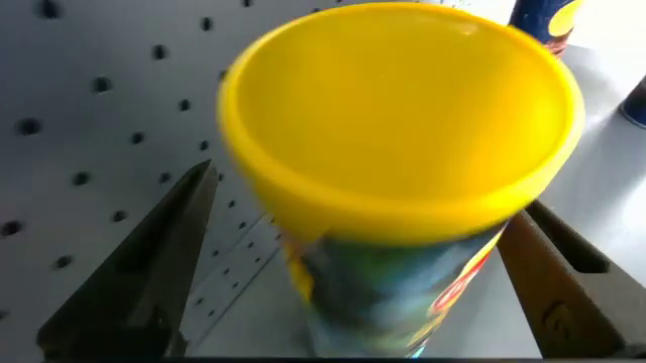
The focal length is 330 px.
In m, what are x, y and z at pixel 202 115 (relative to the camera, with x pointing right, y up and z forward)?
(-0.055, 0.034, 0.150)

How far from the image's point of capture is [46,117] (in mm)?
104

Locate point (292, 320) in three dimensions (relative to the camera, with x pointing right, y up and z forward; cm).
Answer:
(-2.1, -9.1, 23.1)

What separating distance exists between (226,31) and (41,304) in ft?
0.426

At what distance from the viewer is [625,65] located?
39.0 cm

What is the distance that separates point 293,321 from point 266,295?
26 mm

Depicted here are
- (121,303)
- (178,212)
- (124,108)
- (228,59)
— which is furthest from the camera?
(228,59)

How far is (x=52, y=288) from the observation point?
4.93 inches

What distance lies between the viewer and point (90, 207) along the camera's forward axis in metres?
0.125

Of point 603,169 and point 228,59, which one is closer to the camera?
point 228,59

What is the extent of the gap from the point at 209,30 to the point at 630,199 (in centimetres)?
33.3

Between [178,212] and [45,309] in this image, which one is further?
[45,309]

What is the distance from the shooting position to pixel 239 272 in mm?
235

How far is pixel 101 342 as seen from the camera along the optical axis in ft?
0.203

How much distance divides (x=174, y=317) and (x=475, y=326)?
0.199 metres

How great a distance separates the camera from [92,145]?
0.117 meters

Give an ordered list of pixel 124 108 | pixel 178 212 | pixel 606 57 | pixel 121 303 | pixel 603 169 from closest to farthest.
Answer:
pixel 121 303 < pixel 178 212 < pixel 124 108 < pixel 603 169 < pixel 606 57

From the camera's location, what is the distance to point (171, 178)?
0.151 metres

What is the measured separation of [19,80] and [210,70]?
0.216 feet

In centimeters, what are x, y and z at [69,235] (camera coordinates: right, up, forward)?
(-9.4, -1.7, 12.2)

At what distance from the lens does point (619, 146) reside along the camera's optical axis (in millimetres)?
306

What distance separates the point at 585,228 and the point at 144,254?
11.86 inches
